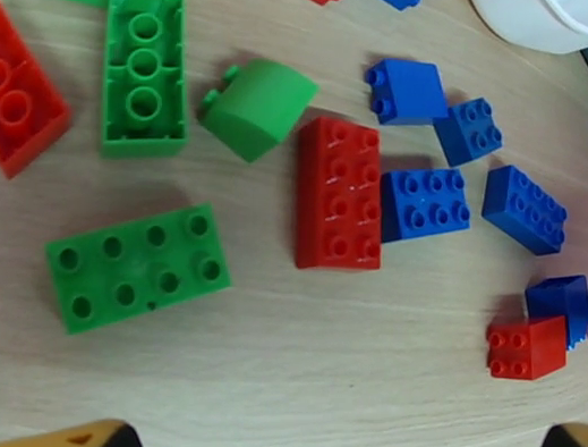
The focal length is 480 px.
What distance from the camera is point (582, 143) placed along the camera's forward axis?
1.131 feet

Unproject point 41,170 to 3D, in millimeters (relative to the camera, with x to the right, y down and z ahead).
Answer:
(-97, -20, 161)

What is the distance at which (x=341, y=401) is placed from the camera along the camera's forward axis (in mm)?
205

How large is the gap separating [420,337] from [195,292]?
124 millimetres

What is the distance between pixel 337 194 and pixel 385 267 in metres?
0.054

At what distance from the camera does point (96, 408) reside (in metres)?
0.157

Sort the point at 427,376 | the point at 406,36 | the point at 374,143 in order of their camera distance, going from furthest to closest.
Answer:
the point at 406,36 > the point at 427,376 > the point at 374,143

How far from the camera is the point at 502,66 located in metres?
0.302

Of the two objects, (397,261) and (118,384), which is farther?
(397,261)

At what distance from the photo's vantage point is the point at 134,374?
0.545 ft

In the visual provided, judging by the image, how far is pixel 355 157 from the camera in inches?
8.03

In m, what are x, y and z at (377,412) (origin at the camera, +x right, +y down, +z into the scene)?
(0.039, 0.090, 0.212)

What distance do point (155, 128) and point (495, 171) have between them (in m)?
0.199

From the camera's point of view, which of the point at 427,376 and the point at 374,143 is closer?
the point at 374,143

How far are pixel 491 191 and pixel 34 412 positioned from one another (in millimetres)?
261

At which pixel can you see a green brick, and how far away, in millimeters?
(137,266), 155 millimeters

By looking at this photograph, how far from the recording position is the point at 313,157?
0.201 meters

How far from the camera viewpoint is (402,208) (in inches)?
8.40

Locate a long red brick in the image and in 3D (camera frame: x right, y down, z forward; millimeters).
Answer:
(339, 193), at (19, -12, 197)
